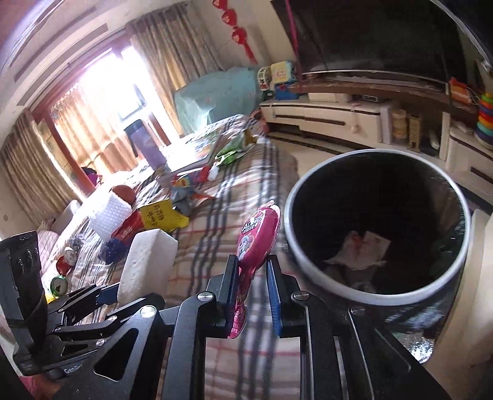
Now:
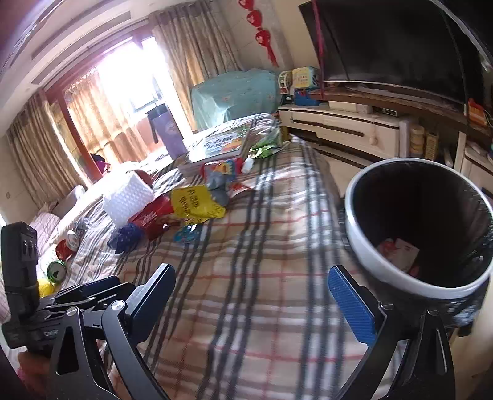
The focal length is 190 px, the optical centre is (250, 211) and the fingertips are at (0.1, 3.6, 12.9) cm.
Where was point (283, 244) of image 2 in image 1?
[233, 247]
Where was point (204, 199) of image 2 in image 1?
[169, 212]
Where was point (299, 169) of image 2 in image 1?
[257, 173]
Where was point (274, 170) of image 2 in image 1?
[234, 176]
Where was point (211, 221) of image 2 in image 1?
[178, 229]
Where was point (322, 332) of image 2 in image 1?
[257, 328]
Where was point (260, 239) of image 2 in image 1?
[215, 244]
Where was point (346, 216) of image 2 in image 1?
[284, 221]
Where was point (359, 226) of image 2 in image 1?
[293, 230]
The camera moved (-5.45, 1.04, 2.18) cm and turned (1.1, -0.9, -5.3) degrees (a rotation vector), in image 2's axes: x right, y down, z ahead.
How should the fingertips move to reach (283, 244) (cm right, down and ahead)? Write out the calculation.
In image 1: (233, 247)
Lens distortion: small
Corrected for the turn = (233, 247) rotated by (-1.1, 0.9, 5.3) degrees = (233, 249)
Disparity in x = 233 - 283 = -50 px
Pixels from centre = 233 - 250 = -17 px
Depth = (focal length × move right - pixels from centre × move ahead) / disparity = (190 × (-5.45) - (-17) × 2.18) / (-50) = (-1035.5 - (-37.06)) / (-50) = -998.44 / (-50) = 20.0 cm
Right of the camera = (x - centre x) × depth / focal length = (283 - 250) × 20.0 / 190 = 3.5 cm
Down from the camera = (y - centre y) × depth / focal length = (244 - 211) × 20.0 / 190 = 3.5 cm
From the fingertips = (right, down, depth) - fingertips = (3.5, 3.5, 20.0) - (0.1, 3.6, 12.9) = (3.4, -0.1, 7.1) cm
Would closing now pinch that exact spot? no
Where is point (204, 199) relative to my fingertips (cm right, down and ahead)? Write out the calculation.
In image 1: (169, 212)
Lens distortion: too large to triangulate
Depth ≈ 23.1 cm
Right of the camera = (x - centre x) × depth / focal length = (204 - 250) × 23.1 / 190 = -5.6 cm
Down from the camera = (y - centre y) × depth / focal length = (199 - 211) × 23.1 / 190 = -1.5 cm
From the fingertips = (right, down, depth) - fingertips = (-5.6, -1.5, 23.1) - (0.1, 3.6, 12.9) = (-5.7, -5.1, 10.2) cm
Would closing now pinch that exact spot? no
